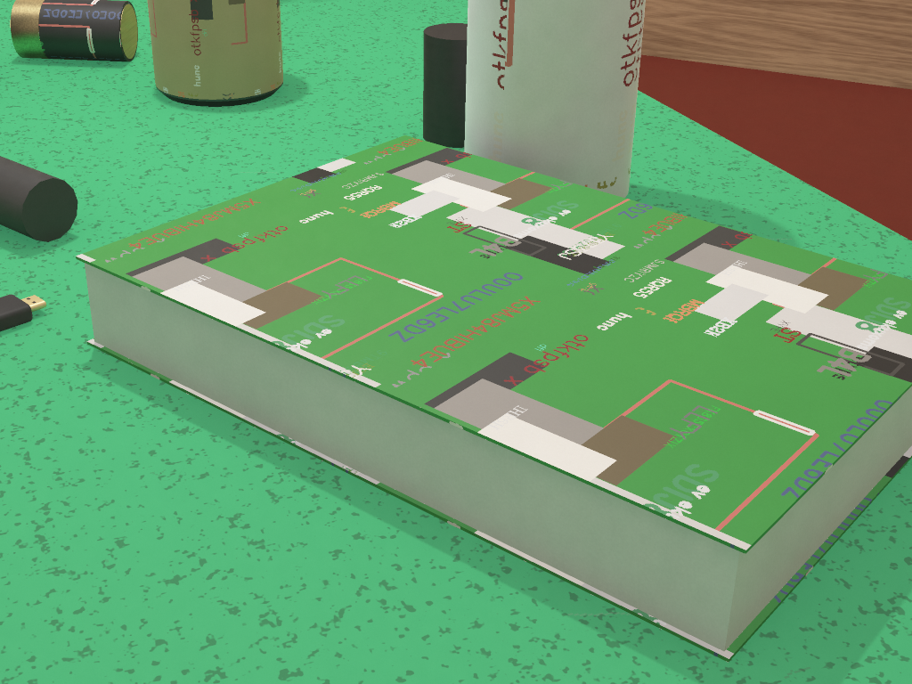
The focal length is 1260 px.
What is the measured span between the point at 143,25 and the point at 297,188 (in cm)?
38.1

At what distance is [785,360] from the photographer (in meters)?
0.344

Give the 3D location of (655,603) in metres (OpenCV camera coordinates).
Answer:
(0.047, 0.061, 0.293)

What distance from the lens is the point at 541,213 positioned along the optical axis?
43.5cm

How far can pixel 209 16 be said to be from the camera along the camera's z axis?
2.003 ft

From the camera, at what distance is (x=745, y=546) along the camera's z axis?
27.0cm

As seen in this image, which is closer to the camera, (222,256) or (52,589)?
(52,589)

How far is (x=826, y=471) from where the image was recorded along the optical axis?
0.976 feet

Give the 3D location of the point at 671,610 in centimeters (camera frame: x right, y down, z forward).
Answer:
(5.0, 6.2, 29.1)

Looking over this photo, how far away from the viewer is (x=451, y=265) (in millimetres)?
395

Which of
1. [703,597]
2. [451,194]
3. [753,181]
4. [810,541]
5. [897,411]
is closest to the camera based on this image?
[703,597]

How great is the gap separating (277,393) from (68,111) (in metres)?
0.329

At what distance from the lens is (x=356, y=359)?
34.0 cm

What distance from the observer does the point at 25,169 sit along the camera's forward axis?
480 mm

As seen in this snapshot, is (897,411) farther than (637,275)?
No

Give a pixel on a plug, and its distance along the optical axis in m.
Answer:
[18,310], 0.418 m

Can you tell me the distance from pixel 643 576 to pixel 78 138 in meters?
0.399

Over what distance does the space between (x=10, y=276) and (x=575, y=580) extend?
25.5 centimetres
